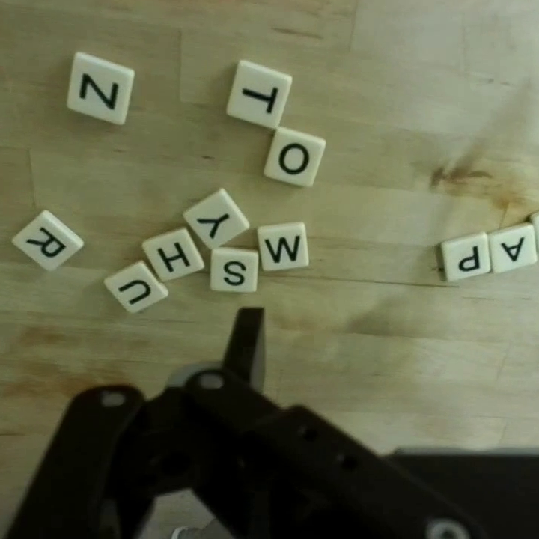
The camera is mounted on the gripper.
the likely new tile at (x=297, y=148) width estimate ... 1.8 cm.
